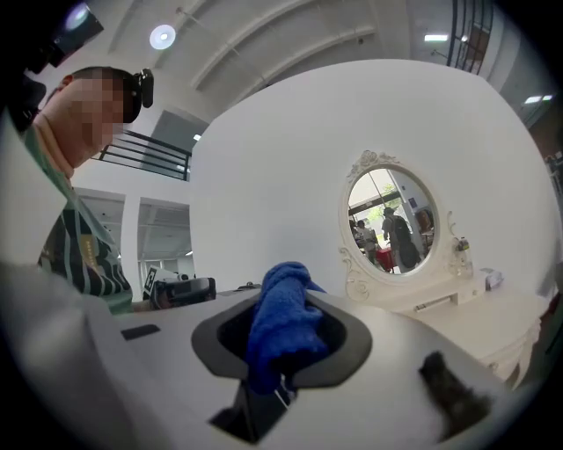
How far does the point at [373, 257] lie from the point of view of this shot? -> The camera is 601 mm from the point at [373, 257].
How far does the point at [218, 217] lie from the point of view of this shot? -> The camera is 1338 mm from the point at [218, 217].
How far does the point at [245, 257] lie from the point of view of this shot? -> The camera is 1064 mm from the point at [245, 257].
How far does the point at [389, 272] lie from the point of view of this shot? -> The camera is 548 mm from the point at [389, 272].
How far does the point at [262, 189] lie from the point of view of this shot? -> The camera is 1034 mm from the point at [262, 189].
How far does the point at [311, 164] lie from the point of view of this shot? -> The camera is 826 mm from the point at [311, 164].
